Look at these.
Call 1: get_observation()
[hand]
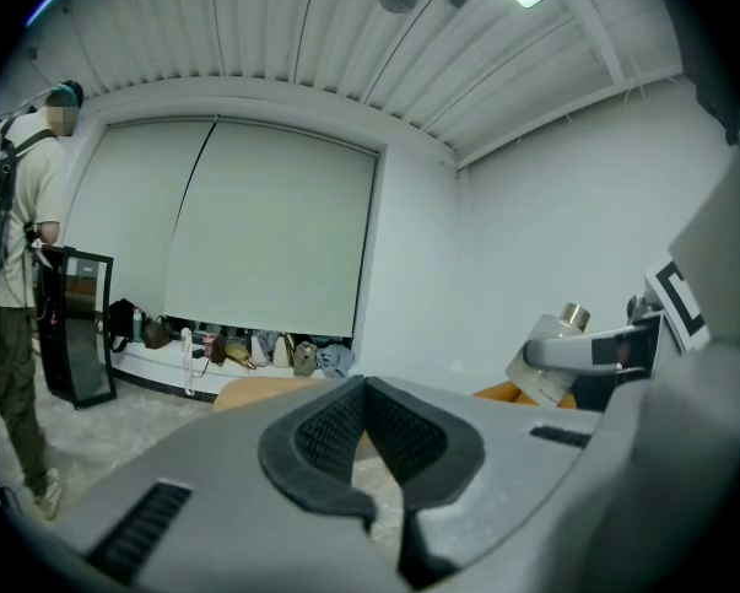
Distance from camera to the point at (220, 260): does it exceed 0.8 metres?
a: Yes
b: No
a

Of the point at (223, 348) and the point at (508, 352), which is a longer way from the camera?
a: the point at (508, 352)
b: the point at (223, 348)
a

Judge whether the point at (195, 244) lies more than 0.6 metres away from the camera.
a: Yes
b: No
a

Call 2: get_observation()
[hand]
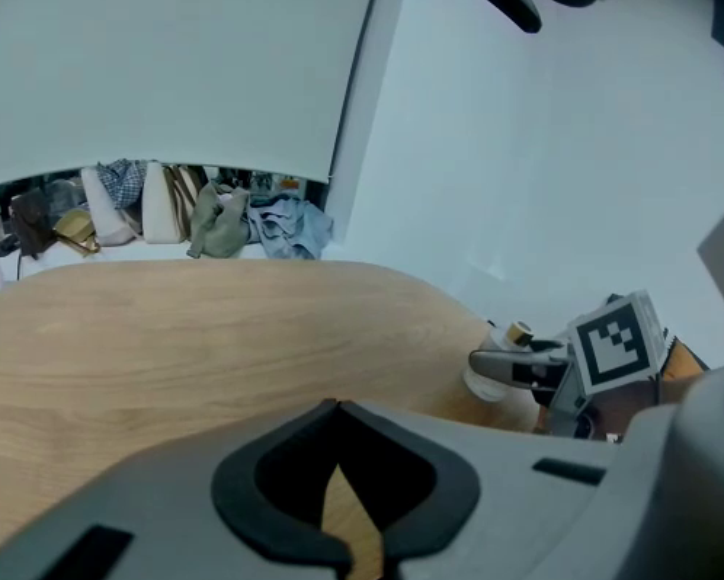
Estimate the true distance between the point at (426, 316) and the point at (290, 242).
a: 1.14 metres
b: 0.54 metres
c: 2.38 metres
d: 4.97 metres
b

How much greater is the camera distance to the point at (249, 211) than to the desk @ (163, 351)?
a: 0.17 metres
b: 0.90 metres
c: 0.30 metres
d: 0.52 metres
d

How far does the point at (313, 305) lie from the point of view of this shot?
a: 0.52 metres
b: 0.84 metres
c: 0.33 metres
c

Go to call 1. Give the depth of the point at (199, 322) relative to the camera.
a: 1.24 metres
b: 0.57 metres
a

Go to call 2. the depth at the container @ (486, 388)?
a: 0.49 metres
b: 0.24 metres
b

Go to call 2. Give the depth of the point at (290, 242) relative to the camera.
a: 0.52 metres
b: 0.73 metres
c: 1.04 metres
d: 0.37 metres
b

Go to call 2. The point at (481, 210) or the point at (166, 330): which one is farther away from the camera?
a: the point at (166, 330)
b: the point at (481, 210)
b

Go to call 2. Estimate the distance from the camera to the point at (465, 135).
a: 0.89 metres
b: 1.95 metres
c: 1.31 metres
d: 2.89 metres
a

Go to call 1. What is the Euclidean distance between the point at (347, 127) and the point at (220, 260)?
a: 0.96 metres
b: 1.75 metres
b

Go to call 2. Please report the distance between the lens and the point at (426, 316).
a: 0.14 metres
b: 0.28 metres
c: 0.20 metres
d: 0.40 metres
d

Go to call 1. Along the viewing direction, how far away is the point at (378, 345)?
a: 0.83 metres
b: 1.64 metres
b

